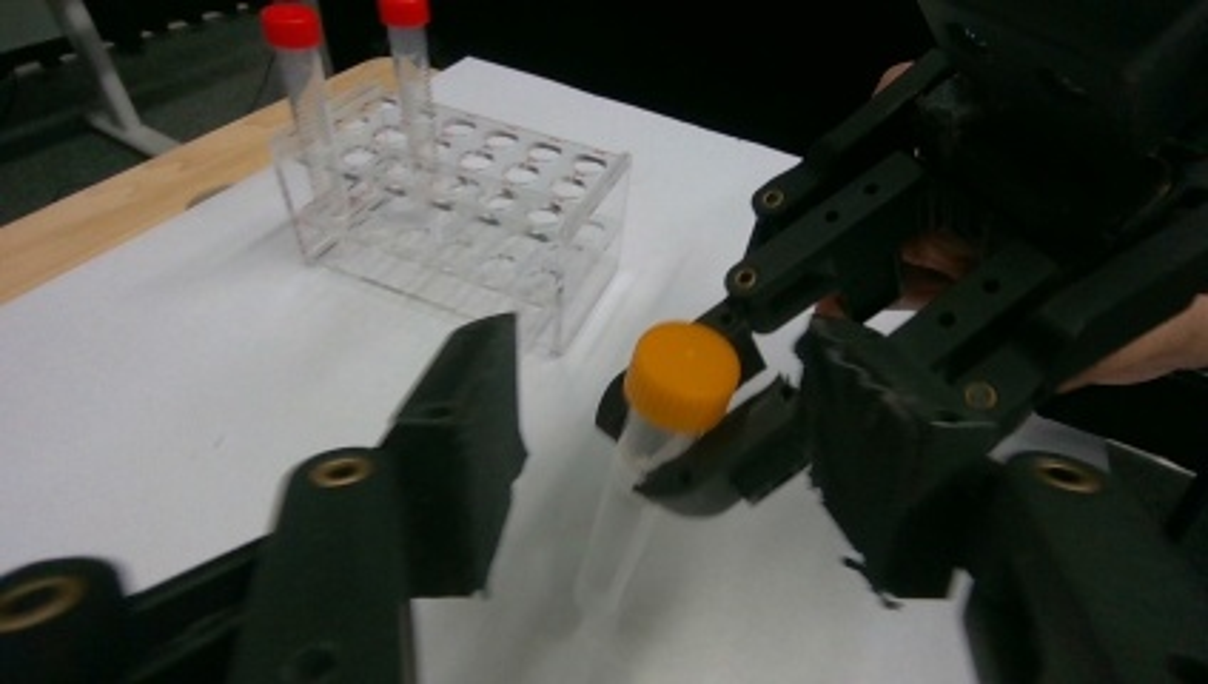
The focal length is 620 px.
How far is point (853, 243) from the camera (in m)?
0.144
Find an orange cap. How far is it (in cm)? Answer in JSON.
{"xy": [682, 377], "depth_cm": 11.7}
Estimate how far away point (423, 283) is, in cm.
33.0
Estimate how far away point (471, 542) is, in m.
0.080
